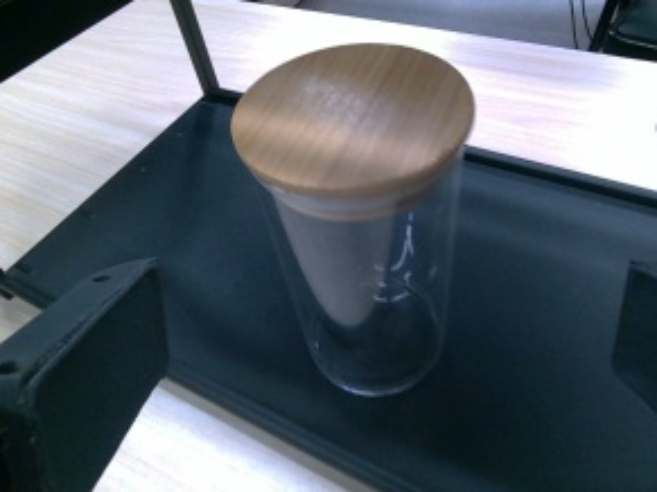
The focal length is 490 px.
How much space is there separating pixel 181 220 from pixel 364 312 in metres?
0.17

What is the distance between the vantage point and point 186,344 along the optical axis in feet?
0.80

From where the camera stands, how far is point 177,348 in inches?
9.54

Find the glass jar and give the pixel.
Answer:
(371, 280)

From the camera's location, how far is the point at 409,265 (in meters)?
0.15

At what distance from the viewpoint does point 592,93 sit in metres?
0.35

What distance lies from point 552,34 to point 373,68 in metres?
1.56

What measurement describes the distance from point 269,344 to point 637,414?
0.529 ft

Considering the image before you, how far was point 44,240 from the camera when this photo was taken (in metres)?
0.30

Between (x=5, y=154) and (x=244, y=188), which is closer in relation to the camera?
(x=244, y=188)

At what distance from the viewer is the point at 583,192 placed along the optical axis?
0.27 m

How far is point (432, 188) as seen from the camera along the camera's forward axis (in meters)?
0.12

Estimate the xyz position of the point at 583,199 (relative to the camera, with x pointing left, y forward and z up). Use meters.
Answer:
(-0.143, 0.269, 0.026)

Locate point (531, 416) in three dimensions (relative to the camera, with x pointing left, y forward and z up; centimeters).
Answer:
(-8.4, 19.9, -7.0)

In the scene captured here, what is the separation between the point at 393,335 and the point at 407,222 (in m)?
0.06

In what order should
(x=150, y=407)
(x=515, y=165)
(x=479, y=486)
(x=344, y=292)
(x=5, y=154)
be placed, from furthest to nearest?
(x=5, y=154)
(x=515, y=165)
(x=150, y=407)
(x=479, y=486)
(x=344, y=292)

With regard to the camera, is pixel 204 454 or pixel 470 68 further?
pixel 470 68

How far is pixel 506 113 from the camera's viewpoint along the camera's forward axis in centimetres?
34.7
